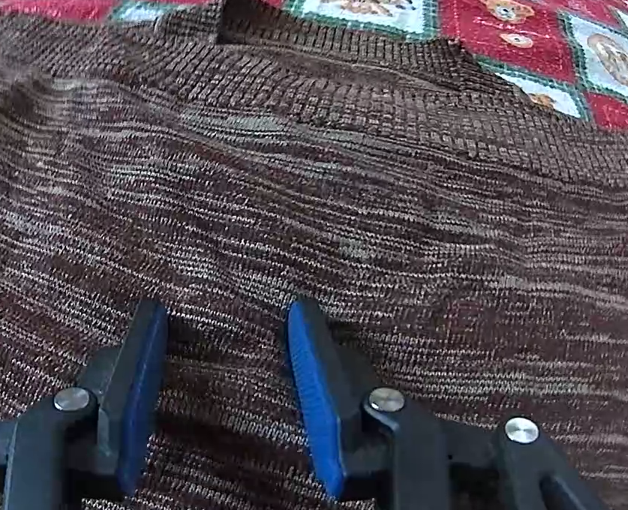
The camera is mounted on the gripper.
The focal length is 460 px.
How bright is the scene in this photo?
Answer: Well lit, fairly bright
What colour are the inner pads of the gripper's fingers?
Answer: The inner pads are blue.
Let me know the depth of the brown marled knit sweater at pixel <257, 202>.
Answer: 5.7 inches
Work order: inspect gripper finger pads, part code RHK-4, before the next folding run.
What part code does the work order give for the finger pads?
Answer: RHK-4
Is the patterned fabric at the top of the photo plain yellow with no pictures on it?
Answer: No, it is mostly red and white with green borders and small printed pictures.
